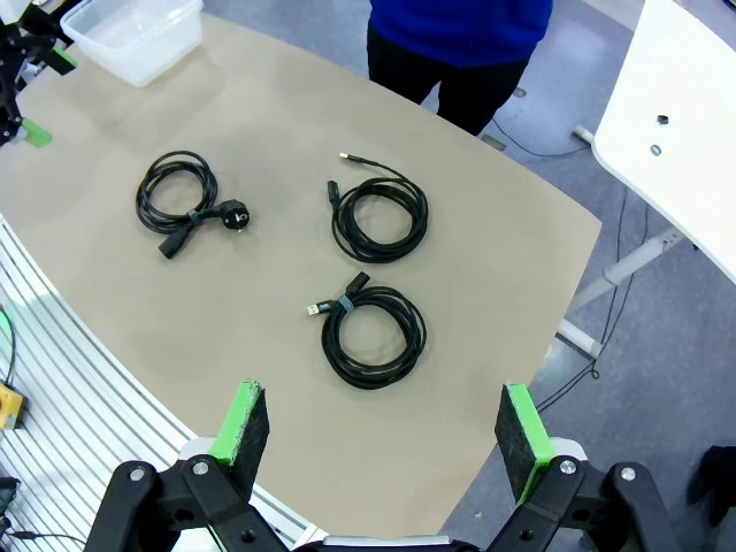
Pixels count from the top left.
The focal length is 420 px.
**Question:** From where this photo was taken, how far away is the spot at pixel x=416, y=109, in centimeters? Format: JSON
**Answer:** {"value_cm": 65}

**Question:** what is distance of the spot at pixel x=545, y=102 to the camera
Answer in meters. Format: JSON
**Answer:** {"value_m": 1.88}

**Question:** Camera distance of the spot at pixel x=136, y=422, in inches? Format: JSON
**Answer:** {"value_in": 23}

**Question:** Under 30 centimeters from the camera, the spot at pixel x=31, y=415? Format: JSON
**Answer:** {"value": false}

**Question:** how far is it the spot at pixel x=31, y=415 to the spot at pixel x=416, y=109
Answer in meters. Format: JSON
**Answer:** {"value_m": 0.91}

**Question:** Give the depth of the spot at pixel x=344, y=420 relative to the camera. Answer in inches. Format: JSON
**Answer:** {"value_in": 19}

